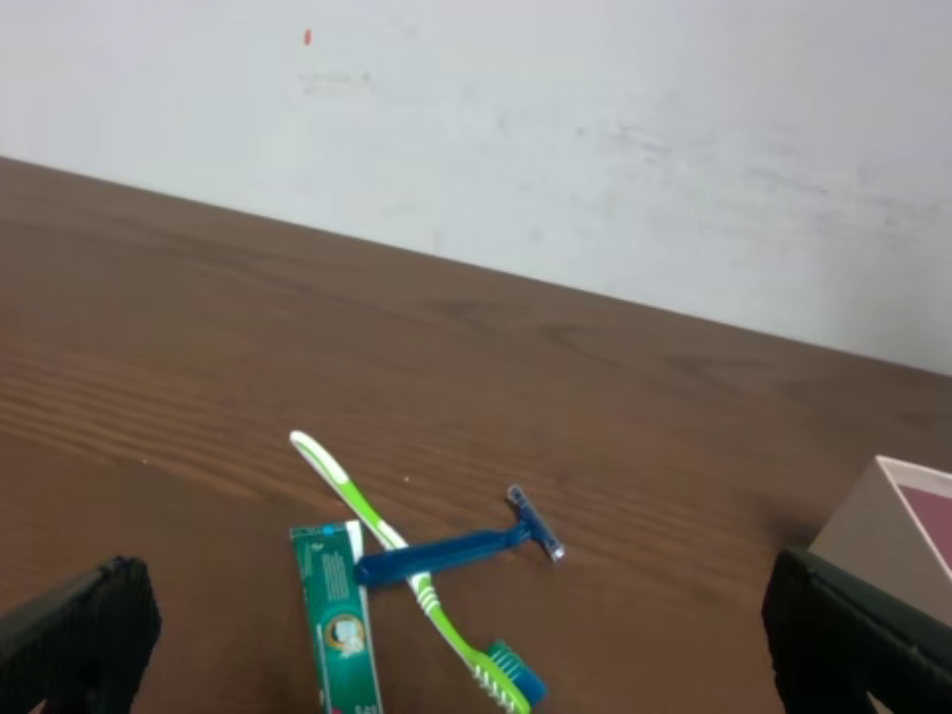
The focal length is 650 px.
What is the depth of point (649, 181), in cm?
55.8
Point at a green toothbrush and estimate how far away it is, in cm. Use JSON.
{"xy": [486, 665], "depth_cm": 25.9}
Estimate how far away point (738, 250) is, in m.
0.579
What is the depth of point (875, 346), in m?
0.611
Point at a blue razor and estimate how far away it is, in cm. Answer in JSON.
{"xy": [385, 568], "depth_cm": 28.4}
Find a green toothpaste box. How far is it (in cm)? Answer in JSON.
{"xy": [328, 544], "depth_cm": 29.3}
